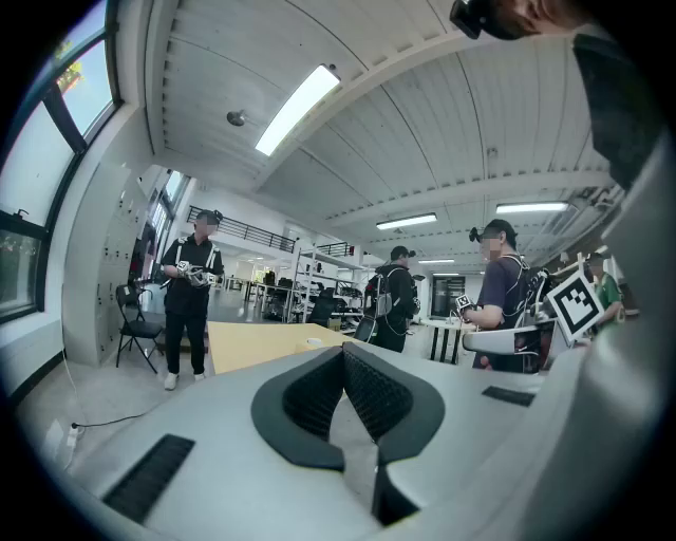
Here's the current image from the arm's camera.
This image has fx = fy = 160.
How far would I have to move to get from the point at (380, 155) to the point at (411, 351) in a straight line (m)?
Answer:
approximately 3.49 metres
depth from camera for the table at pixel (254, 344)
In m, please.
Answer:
approximately 0.78 metres
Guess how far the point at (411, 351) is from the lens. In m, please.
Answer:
approximately 2.93 metres
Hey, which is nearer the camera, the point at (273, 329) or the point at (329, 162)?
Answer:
the point at (273, 329)
